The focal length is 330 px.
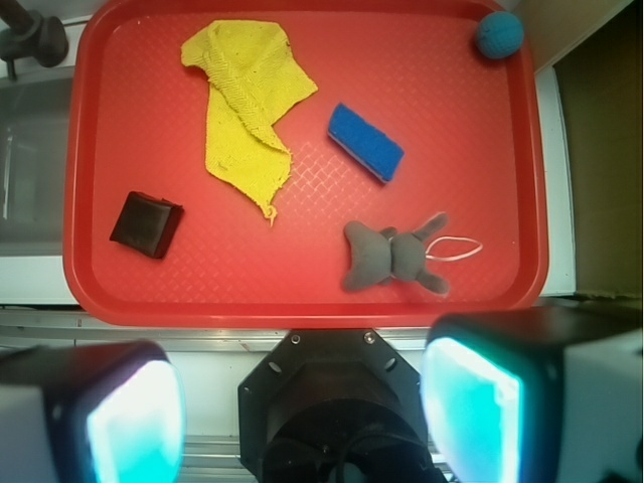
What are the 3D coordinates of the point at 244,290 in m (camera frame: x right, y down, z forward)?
(-0.051, 0.036, 0.276)

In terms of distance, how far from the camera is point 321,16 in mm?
289

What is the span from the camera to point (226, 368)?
0.28 m

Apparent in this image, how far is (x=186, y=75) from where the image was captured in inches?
11.18

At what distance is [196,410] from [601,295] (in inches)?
14.46

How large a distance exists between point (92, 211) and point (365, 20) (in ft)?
0.97

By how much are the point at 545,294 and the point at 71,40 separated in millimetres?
510

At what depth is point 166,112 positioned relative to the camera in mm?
282

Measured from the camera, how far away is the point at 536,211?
0.27 metres

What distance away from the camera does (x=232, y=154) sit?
10.76 inches

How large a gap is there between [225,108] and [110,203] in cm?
12.8

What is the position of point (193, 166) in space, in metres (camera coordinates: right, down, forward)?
(-0.095, -0.068, 0.280)

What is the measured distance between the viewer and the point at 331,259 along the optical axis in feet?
0.91

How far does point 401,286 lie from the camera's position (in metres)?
0.28

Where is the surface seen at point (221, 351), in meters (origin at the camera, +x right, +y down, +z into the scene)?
(-0.071, 0.089, 0.278)

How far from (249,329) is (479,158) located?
0.25m

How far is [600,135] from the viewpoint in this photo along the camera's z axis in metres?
0.26

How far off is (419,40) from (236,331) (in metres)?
0.30
